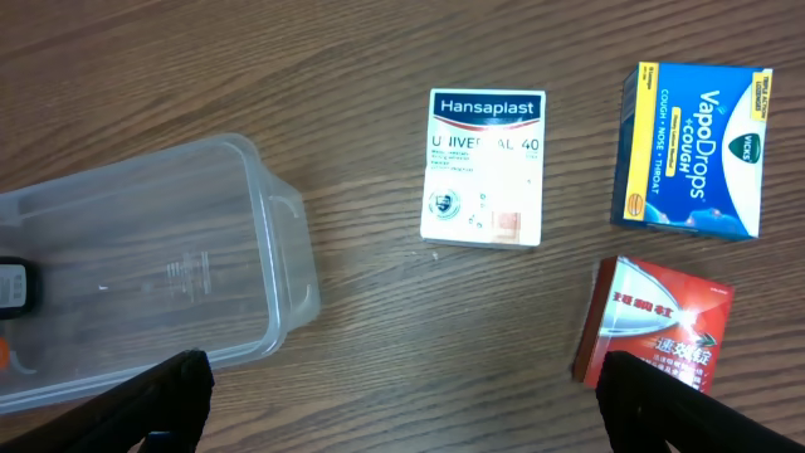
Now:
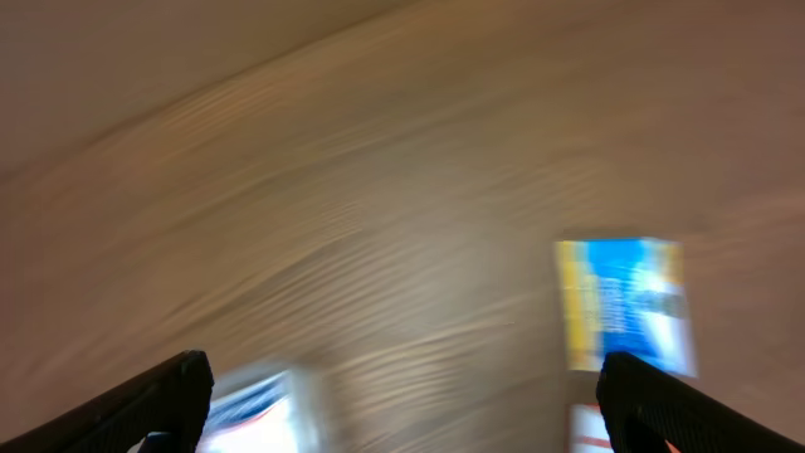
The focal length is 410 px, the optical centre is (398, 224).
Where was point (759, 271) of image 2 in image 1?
out of view
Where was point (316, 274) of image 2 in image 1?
[312, 83]
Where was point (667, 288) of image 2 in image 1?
[757, 134]
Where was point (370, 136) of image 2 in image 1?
out of view
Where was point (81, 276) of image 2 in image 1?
[36, 59]
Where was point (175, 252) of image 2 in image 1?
[148, 42]
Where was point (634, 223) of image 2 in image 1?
[725, 60]
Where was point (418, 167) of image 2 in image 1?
out of view
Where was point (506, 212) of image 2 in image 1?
[559, 30]
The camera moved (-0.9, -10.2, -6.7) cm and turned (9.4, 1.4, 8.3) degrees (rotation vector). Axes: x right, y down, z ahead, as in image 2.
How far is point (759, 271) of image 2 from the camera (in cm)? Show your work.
Match in image 1: out of view, so can't triangulate
Depth by eye: about 36.0 cm
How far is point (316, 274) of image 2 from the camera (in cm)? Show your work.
Match in image 1: (312, 83)
Lens distortion: small
With the camera's turn undone = (312, 83) rotated by (-9.4, -1.4, -8.3) degrees = (291, 168)
Shift in y = 168 - 274 = -106 px
Pixels from centre = 168 - 224 = -56 px
Depth = (focal length * move down - pixels from centre * move ahead) / shift = (410 * (-10.2) - (-56) * (-6.7)) / (-106) = (-4182 - 375.2) / (-106) = -4557.2 / (-106) = 43.0 cm
